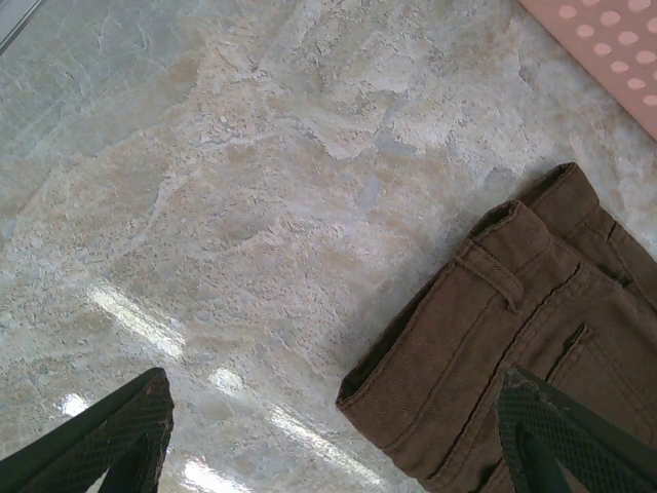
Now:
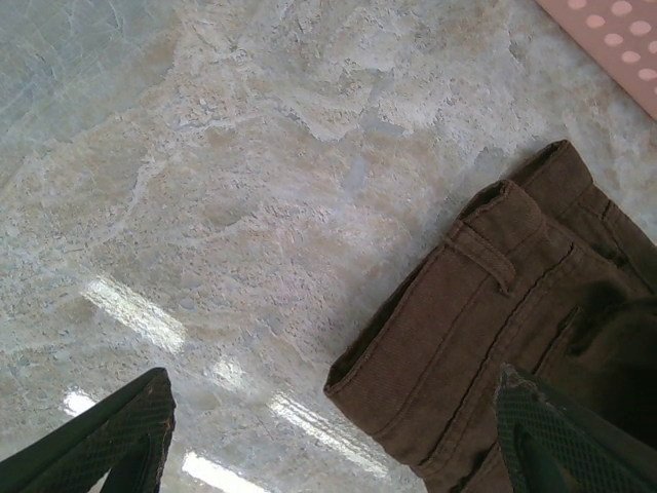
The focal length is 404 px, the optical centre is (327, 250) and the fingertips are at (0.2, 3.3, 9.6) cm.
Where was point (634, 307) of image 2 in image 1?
[640, 327]
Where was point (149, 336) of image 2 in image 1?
[165, 346]
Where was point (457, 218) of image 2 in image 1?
[467, 236]
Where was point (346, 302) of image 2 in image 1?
[357, 316]
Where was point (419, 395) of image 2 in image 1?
[429, 410]
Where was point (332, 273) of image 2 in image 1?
[344, 288]
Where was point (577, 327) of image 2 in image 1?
[584, 345]
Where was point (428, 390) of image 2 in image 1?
[438, 405]
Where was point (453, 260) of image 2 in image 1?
[463, 278]
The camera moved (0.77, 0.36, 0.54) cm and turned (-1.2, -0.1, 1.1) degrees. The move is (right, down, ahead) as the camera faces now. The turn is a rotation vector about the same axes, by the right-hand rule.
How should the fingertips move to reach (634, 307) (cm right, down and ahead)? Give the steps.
Match in image 1: (640, 327)
Lens distortion: small
Corrected for the turn = (640, 327) rotated by (1.2, 0.1, -1.1) degrees = (641, 312)
Shift in x = 641 − 634 = 7 px, too small to triangulate
Depth by eye ≈ 23.0 cm
Right of the camera ≈ 17.8 cm
Down from the camera ≈ 3.3 cm
Offset = (right, down, depth) − fingertips = (17.8, 3.3, 23.0) − (0.2, 3.3, 9.6) = (17.6, 0.0, 13.4) cm
Between the fingers? no
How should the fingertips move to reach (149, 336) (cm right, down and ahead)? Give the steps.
Match in image 1: (165, 346)
Lens distortion: small
Corrected for the turn = (165, 346) rotated by (1.2, 0.1, -1.1) degrees = (168, 340)
Shift in x = 168 − 149 = 19 px
Pixels from centre = 168 − 327 = -159 px
Depth = (focal length × move right − pixels from centre × move ahead) / shift = (404 × 0.77 − (-159) × 0.54) / 19 = (311.08 − (-85.86)) / 19 = 396.94 / 19 = 20.9 cm
Right of the camera = (x − centre x) × depth / focal length = (149 − 327) × 20.9 / 404 = -9.2 cm
Down from the camera = (y − centre y) × depth / focal length = (336 − 250) × 20.9 / 404 = 4.4 cm
Offset = (right, down, depth) − fingertips = (-9.2, 4.4, 20.9) − (0.2, 3.3, 9.6) = (-9.4, 1.1, 11.3) cm
Between the fingers? no
